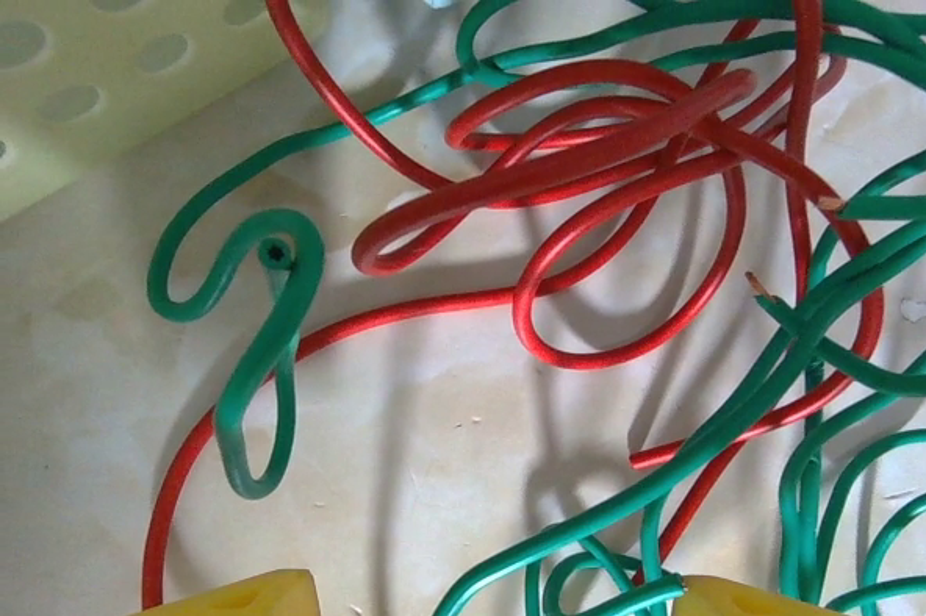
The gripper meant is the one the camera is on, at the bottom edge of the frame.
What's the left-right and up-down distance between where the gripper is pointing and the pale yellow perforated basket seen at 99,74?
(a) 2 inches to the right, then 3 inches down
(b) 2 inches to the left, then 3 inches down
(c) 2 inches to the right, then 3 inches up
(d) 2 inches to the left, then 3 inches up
d
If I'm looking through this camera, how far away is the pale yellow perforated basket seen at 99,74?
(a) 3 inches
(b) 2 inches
a
